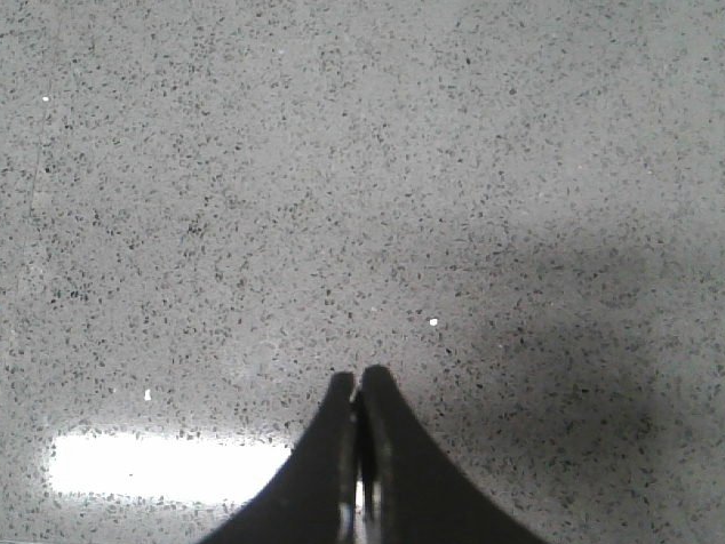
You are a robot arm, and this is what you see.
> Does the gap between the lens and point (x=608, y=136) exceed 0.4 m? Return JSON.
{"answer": false}
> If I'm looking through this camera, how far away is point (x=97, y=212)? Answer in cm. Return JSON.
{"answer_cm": 27.7}
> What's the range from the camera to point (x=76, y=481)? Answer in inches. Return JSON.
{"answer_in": 10.0}
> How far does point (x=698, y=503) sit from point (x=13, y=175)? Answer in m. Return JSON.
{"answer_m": 0.349}
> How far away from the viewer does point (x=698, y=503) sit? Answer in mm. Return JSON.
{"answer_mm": 237}
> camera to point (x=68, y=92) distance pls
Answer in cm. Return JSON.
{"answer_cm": 29.1}
